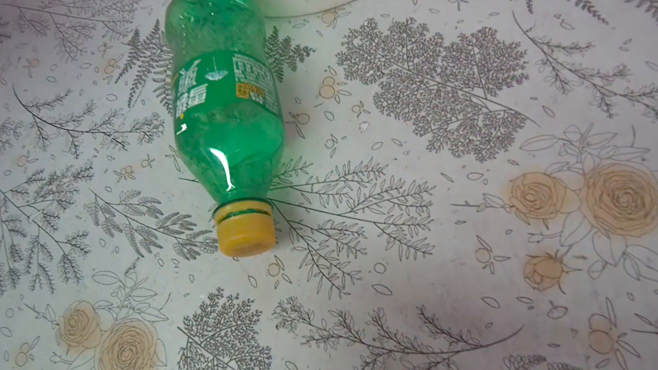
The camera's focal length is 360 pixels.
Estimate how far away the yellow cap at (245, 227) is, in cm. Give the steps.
Actual size ≈ 2.9 cm
Edges: (216, 233), (273, 223)
Size in the image = √((273 - 216)² + (233 - 223)²) = 58 px
Distance from the camera = focal length × actual size / size in the image = 360 × 2.9 / 58 = 18.0 cm
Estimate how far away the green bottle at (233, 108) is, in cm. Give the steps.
Actual size ≈ 5.6 cm
Edges: (174, 114), (279, 105)
Size in the image = √((279 - 174)² + (114 - 105)²) = 105 px
Distance from the camera = focal length × actual size / size in the image = 360 × 5.6 / 105 = 19.2 cm
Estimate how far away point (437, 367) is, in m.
0.181
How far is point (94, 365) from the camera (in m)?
0.216
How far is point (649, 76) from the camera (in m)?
0.204
